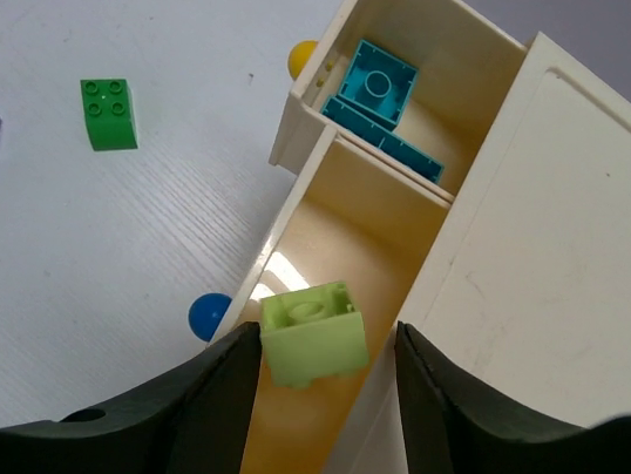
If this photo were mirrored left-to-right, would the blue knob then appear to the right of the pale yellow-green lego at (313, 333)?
Yes
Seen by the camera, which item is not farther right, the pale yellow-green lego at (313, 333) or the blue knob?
The blue knob
